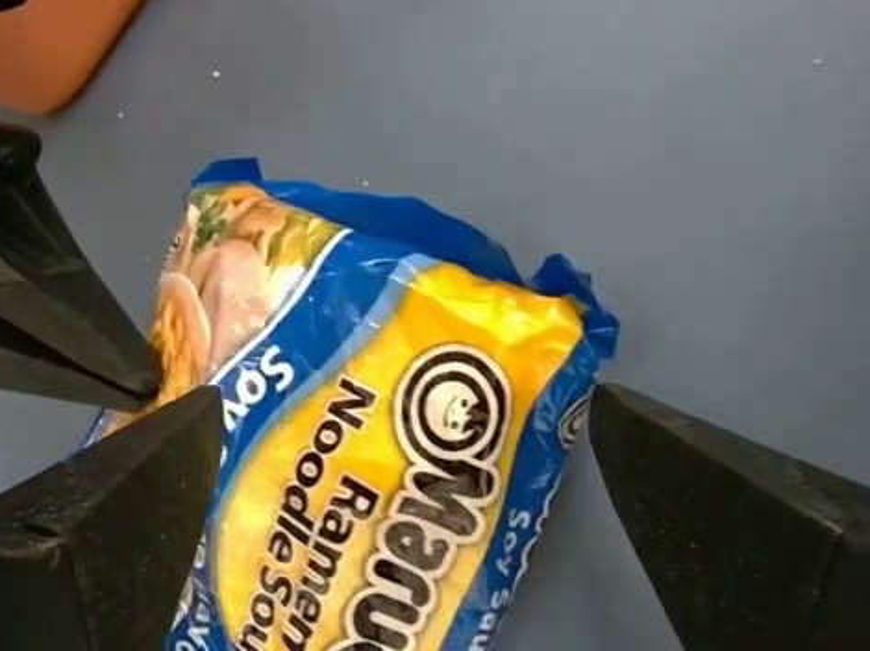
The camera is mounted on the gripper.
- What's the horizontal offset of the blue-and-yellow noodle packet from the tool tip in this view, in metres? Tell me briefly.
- About 0.004 m left, I think.
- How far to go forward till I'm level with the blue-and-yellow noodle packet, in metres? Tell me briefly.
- 0.008 m or so.
